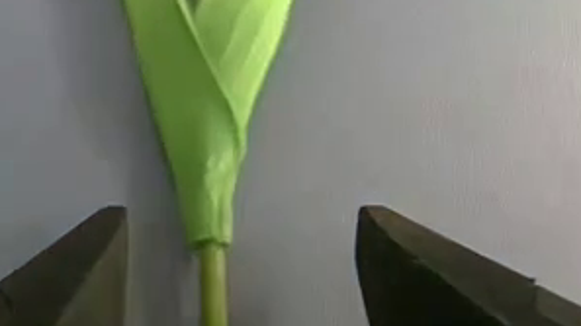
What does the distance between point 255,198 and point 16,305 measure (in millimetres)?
65

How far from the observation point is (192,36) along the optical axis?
0.122 m

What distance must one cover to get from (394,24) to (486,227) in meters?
0.052

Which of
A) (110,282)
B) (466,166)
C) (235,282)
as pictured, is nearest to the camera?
(110,282)

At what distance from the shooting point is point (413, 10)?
162 millimetres

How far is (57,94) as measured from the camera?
12.2 centimetres

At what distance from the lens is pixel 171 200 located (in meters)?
0.121

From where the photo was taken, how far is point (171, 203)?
0.121m

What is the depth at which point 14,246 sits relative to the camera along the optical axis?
0.354 ft

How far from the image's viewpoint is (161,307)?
11.3 cm

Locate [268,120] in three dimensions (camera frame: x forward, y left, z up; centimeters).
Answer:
(13.6, 0.5, 0.9)

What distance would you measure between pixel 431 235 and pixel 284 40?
6.5 cm

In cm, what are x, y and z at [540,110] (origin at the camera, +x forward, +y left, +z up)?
(16.2, -5.9, 1.3)

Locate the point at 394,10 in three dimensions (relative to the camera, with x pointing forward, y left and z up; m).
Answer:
(0.160, -0.025, 0.038)

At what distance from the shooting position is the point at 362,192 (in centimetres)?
13.6

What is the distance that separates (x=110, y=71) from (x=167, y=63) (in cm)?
1.4

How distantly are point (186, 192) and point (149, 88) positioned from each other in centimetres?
2.4

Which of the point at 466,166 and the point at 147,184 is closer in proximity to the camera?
the point at 147,184

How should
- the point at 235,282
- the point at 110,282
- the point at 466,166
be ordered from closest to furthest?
1. the point at 110,282
2. the point at 235,282
3. the point at 466,166

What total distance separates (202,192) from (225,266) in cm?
1.5

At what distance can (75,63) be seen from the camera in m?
0.126

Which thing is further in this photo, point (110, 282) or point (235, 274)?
point (235, 274)

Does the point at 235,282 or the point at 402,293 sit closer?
the point at 402,293
